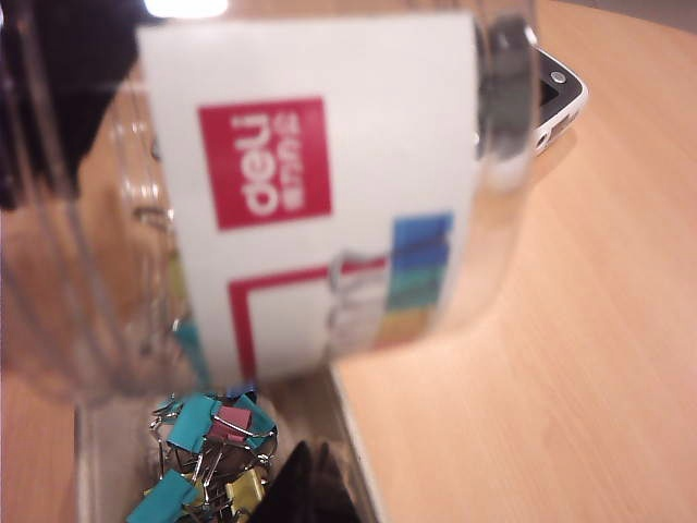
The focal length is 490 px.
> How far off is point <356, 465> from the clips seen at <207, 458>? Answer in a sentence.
Measured point to point, the clips seen at <207, 458> and point <356, 465> are 0.076 m apart.
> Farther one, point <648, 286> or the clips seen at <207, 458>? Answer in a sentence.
From the camera's viewpoint, the farther of point <648, 286> and the clips seen at <207, 458> is point <648, 286>.
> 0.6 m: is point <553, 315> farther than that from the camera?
no
